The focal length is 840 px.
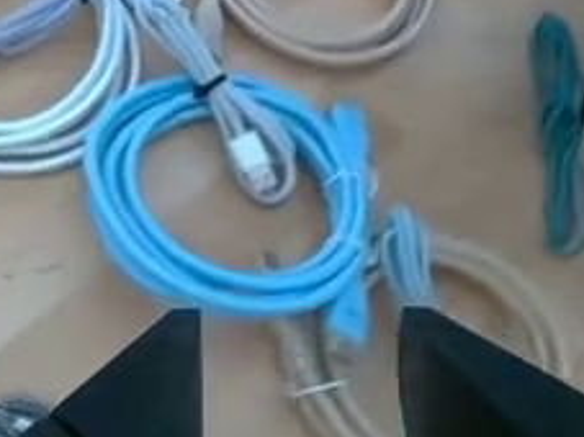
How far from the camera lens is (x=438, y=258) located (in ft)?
1.36

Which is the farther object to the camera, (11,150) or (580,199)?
(580,199)

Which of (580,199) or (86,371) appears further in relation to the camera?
(580,199)

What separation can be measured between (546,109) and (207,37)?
0.653ft

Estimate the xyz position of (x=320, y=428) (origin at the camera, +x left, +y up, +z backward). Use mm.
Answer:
(-11, -90, -366)

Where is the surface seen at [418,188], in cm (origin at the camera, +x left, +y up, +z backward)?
(-6.5, 1.6, -44.4)

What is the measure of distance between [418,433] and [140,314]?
284mm

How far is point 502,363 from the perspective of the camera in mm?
90

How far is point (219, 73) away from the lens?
40.0 centimetres

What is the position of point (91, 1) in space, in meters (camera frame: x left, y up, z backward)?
(0.105, 0.113, -0.422)

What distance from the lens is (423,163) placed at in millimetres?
452

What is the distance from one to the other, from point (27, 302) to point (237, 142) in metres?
0.12

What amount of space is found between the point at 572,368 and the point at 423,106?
15.7 cm

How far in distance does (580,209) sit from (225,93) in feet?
0.68

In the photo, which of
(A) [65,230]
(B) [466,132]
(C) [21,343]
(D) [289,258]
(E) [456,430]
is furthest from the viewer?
(B) [466,132]

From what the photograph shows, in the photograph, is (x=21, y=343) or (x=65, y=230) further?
(x=65, y=230)

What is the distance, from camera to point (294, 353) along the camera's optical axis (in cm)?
36.8

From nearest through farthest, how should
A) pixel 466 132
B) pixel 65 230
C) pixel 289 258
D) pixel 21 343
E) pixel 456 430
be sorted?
pixel 456 430, pixel 21 343, pixel 65 230, pixel 289 258, pixel 466 132

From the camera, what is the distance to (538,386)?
0.275 ft

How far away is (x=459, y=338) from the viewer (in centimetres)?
9.7

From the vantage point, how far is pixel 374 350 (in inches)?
15.55

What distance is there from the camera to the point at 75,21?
423 mm

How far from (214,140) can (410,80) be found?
12.4 cm
